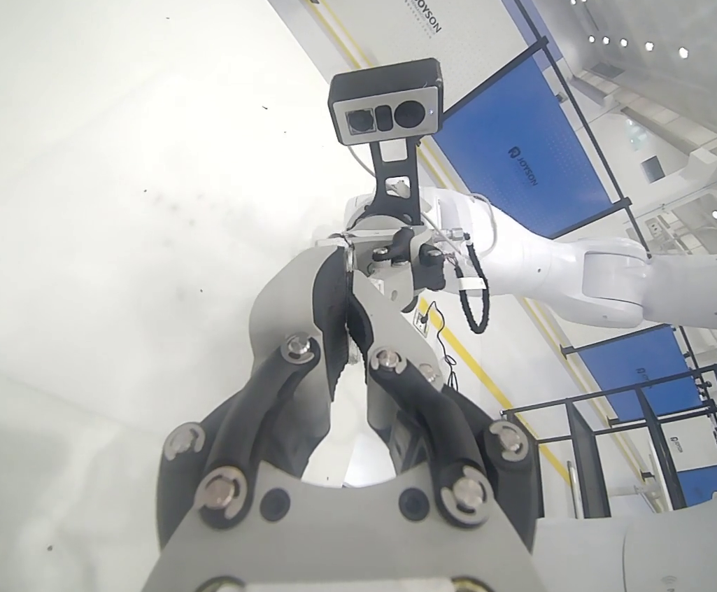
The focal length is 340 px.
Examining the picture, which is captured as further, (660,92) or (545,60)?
(660,92)

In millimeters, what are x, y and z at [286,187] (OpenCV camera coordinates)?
(-86, -129, 390)

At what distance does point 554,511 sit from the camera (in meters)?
2.36

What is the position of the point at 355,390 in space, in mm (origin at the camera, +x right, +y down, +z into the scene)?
(-4, 103, 375)

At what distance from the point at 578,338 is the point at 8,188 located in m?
4.77

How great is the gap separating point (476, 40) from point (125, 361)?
317.9 centimetres

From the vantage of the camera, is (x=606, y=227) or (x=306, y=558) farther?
(x=606, y=227)

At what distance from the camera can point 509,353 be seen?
109.61 inches

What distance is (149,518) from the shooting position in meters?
0.20

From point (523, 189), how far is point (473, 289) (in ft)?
10.70

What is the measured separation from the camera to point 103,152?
0.776 feet

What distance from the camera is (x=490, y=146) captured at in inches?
114.40

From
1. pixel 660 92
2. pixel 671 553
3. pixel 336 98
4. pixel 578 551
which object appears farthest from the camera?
pixel 660 92

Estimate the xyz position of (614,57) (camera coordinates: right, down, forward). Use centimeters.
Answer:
(414.7, -382.4, 492.5)

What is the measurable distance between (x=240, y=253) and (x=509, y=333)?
3065 mm

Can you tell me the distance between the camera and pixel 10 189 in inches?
7.30

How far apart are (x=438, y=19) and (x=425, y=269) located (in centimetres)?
311.5

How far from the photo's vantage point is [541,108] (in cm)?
259.8

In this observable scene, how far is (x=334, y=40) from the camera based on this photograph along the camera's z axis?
265.7 cm

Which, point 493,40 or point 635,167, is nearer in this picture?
point 493,40

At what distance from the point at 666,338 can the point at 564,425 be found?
1766mm

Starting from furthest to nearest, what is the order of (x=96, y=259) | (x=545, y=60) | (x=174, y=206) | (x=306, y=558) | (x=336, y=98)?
(x=545, y=60) → (x=174, y=206) → (x=96, y=259) → (x=336, y=98) → (x=306, y=558)

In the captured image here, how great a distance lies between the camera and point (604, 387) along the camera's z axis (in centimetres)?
424.4
